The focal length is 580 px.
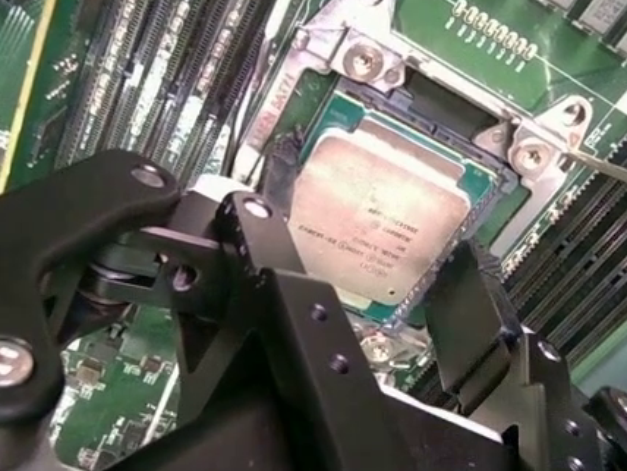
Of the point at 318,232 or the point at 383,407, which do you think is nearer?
the point at 383,407

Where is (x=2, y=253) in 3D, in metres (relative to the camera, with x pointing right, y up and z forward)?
(-0.039, -0.002, 0.075)

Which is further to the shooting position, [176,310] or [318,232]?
[318,232]

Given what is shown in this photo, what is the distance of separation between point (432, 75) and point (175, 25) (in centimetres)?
5.7

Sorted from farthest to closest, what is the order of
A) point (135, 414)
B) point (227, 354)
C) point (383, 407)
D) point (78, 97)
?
point (135, 414) → point (78, 97) → point (227, 354) → point (383, 407)

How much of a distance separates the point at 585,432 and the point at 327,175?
0.257 feet

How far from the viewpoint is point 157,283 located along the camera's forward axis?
104mm

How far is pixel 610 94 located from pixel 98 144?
0.401 ft

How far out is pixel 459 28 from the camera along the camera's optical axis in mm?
127

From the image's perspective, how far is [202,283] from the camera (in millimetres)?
106

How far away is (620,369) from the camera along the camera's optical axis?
0.170m

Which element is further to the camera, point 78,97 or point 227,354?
point 78,97

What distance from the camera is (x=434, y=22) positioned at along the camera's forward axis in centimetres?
12.7

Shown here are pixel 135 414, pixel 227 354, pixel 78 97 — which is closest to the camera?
pixel 227 354

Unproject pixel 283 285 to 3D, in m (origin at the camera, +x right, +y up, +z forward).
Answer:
(-0.004, -0.008, 0.088)

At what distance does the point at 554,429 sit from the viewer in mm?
89

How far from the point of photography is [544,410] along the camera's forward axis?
0.093m

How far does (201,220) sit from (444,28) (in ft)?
0.222

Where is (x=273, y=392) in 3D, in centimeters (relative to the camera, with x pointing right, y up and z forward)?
(-0.5, -2.1, 7.8)

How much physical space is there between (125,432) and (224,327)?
0.400ft

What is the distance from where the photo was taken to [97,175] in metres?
0.099

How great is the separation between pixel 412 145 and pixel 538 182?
0.115 feet

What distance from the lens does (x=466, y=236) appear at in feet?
0.490
